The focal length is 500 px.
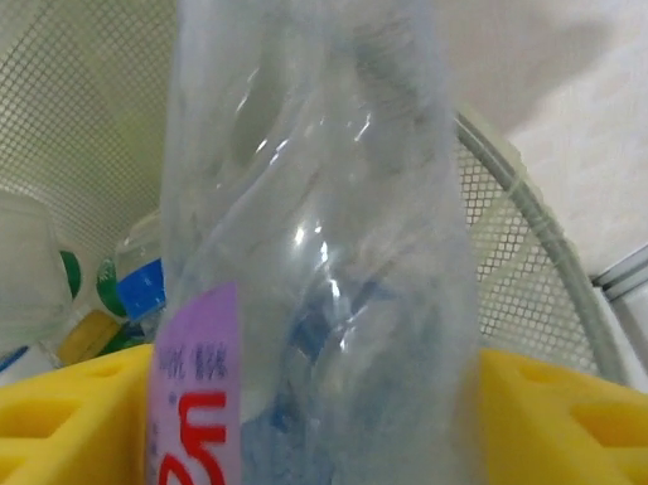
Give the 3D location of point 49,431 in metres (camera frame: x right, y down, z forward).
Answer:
(-0.041, 0.028, 0.074)

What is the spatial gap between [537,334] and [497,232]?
41mm

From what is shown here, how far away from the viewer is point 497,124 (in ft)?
1.12

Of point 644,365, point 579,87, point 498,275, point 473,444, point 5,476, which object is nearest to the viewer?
point 5,476

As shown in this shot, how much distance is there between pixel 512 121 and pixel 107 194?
268 mm

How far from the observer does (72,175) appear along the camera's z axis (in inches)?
9.43

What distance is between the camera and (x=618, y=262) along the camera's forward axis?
0.63 meters

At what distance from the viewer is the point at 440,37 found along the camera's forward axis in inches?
10.49

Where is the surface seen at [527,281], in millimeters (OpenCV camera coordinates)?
(74, 14, 180)

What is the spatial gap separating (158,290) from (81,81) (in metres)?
0.09

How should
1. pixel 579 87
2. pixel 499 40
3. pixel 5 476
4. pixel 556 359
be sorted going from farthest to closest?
1. pixel 579 87
2. pixel 499 40
3. pixel 556 359
4. pixel 5 476

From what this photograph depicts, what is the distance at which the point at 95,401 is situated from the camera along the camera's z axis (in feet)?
0.23

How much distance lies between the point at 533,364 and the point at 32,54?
194 millimetres

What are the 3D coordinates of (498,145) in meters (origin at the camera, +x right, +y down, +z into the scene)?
(0.069, -0.039, 0.195)

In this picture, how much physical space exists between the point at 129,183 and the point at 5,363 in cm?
11.3

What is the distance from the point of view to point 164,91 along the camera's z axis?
8.49 inches

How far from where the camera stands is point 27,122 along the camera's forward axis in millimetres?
200

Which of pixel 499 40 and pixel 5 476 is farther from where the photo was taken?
pixel 499 40

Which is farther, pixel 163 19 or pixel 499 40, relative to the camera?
pixel 499 40

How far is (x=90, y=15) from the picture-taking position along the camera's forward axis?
178 mm

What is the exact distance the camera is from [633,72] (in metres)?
0.32

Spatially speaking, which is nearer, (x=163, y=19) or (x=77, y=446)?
(x=77, y=446)

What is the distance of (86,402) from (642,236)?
0.65 meters
